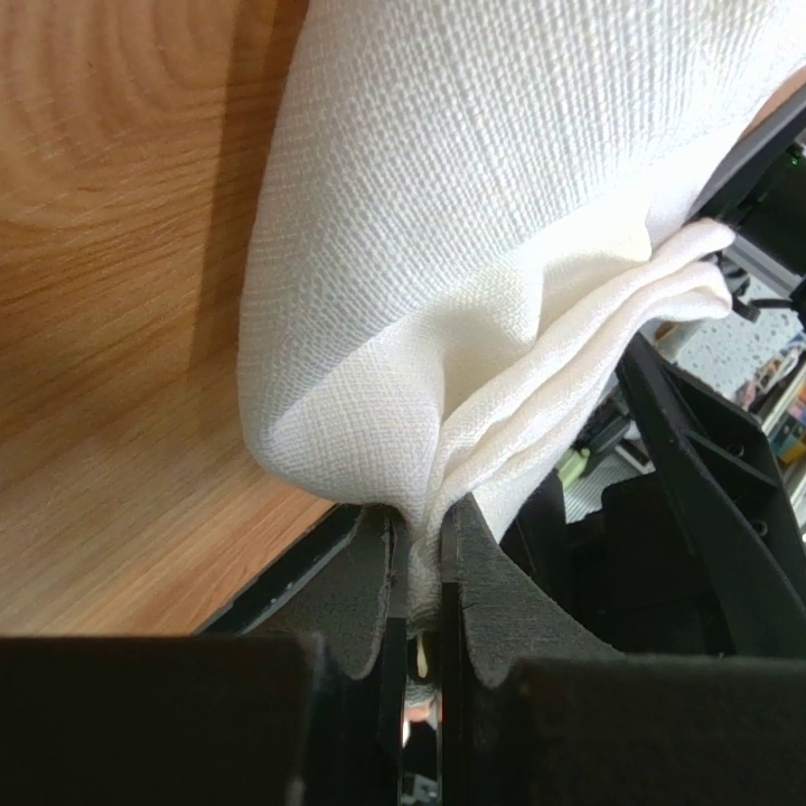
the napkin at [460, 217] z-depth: 9cm
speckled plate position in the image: no speckled plate in this image
